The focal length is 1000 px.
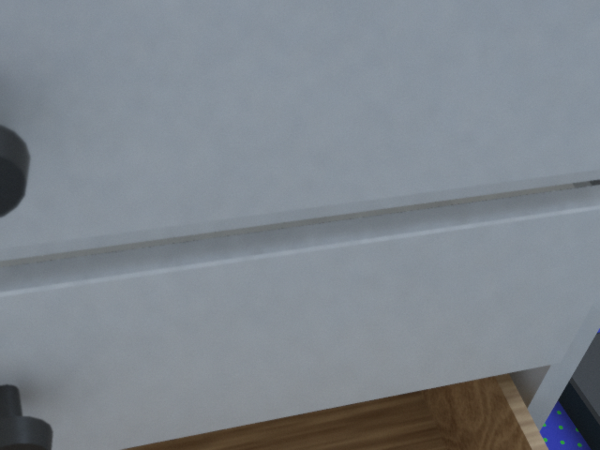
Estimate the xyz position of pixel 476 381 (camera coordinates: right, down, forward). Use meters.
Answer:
(0.092, 0.081, 0.520)

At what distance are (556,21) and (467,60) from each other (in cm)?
2.9

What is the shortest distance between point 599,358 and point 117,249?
0.32 m

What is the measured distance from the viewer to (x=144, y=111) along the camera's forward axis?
0.27 m

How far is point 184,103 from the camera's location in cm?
27.5

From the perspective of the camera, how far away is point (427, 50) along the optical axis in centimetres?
28.8

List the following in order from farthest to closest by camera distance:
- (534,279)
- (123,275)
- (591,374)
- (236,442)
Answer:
(591,374) > (236,442) > (534,279) > (123,275)

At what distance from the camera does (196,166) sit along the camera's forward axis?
0.966ft

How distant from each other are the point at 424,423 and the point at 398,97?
0.32 m

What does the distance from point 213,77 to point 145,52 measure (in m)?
0.02

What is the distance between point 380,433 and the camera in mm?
569

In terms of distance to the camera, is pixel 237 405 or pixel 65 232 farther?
pixel 237 405

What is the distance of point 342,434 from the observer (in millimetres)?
566

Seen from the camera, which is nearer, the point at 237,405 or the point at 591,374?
the point at 237,405

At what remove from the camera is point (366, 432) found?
0.57 meters

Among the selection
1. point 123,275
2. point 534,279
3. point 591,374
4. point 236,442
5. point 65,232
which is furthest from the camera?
point 591,374

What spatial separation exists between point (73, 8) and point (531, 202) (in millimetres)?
195

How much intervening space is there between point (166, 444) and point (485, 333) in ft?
0.69

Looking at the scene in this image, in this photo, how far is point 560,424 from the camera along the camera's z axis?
0.61 meters

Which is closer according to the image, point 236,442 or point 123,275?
point 123,275

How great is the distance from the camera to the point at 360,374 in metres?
0.41

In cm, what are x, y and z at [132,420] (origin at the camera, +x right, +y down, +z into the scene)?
(-6.4, 7.5, 38.6)

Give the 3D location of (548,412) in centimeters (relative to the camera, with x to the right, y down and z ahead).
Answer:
(13.0, 9.8, 52.3)
